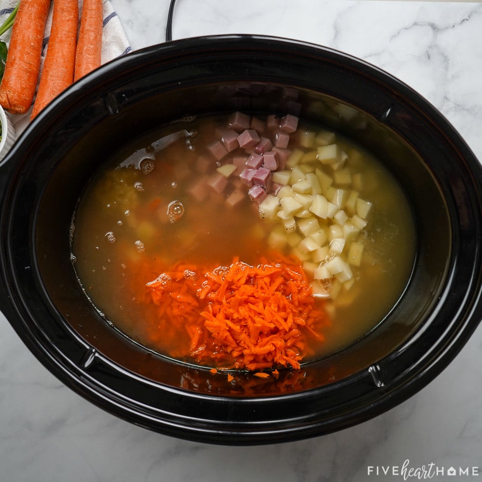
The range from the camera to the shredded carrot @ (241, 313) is 47.2 cm.
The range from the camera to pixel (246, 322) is 47.1 cm.
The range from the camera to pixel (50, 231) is 47.0 cm.
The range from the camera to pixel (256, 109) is 50.3 cm.
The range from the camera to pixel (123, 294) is 49.9 cm.
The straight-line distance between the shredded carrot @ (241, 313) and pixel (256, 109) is 15.3 cm.
